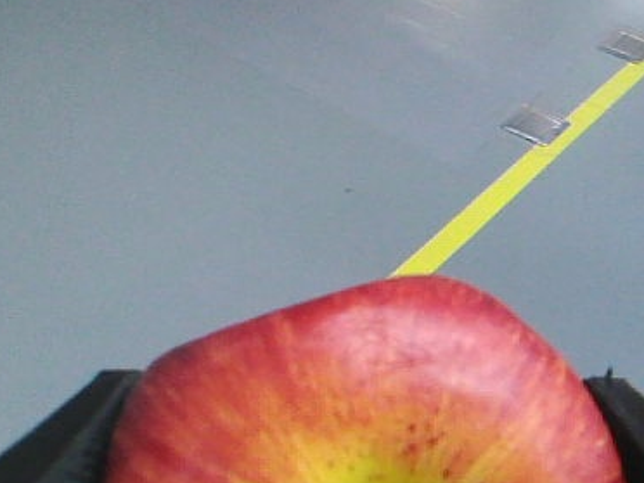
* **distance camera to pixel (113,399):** 0.4 feet.
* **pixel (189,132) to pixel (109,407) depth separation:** 5.8 feet.
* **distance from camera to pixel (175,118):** 6.2 feet.
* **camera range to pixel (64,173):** 5.8 feet.
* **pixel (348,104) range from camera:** 6.3 feet.
